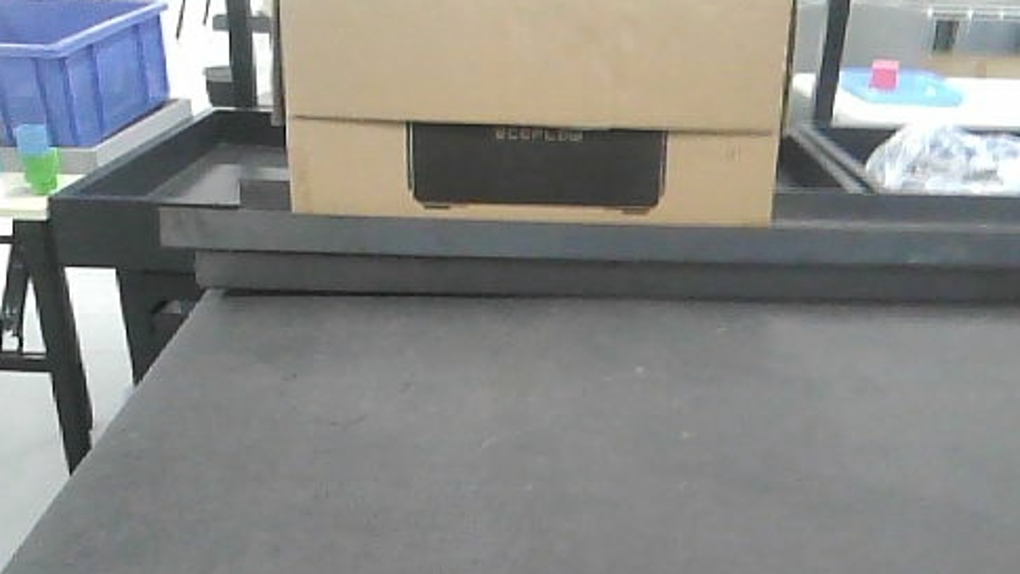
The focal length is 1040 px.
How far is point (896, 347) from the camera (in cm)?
93.2
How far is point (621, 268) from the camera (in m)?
1.01
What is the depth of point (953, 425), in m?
0.80
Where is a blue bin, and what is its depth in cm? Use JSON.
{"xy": [13, 59], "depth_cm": 149.4}
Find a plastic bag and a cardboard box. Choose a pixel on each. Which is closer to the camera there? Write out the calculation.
Plastic bag: pixel (924, 158), depth ≈ 172.6 cm
Cardboard box: pixel (486, 95), depth ≈ 96.4 cm
Comparison: 96.4 < 172.6
Closer to the camera: cardboard box
